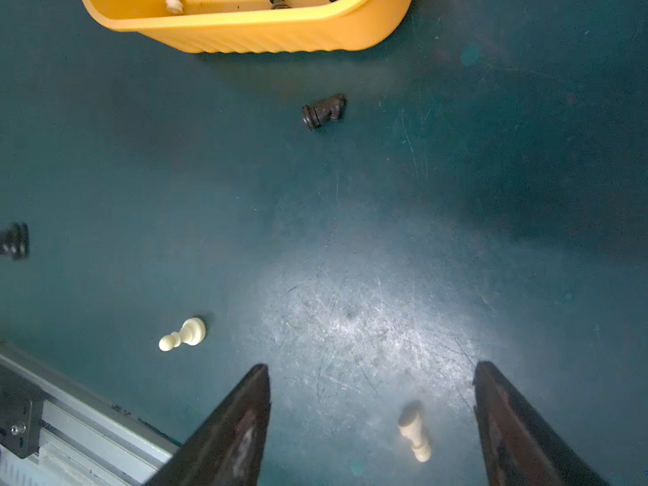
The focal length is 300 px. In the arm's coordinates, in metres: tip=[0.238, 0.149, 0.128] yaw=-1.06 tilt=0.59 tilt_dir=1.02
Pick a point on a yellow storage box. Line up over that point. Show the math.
Yellow storage box: at (227, 22)
Going straight down, the gripper lands at: (417, 298)
Error right in the picture ≈ -0.102 m
Error up in the picture ≈ 0.160 m
Picture right, in the arm's axes = (cos(yaw), sin(yaw)) = (cos(-1.06), sin(-1.06)) = (0.489, -0.872)
Picture up, in the arm's axes = (-sin(yaw), cos(yaw)) = (0.872, 0.489)
Move = error right · picture right + error up · picture up = -0.102 · (0.489, -0.872) + 0.160 · (0.872, 0.489) = (0.090, 0.167) m
Target = tip + move = (0.238, 0.149) + (0.090, 0.167) = (0.328, 0.316) m
Length of the move = √(0.090² + 0.167²) = 0.190 m
Lined up already (within 0.02 m)? 0.190 ≥ 0.02, so no
